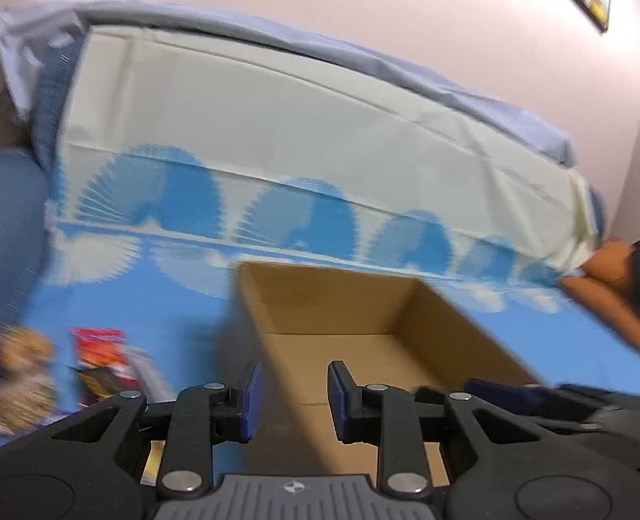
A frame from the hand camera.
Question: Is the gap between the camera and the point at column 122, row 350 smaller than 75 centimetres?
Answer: Yes.

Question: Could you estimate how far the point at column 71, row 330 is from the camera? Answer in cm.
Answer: 40.1 centimetres from the camera.

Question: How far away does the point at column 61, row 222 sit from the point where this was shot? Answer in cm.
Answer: Estimated at 55.7 centimetres.

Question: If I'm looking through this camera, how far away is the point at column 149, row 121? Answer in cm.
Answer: I'd estimate 59.7 centimetres.

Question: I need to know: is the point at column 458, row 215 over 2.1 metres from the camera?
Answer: No.

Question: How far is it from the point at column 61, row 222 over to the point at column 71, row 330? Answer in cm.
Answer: Approximately 26.1 centimetres.

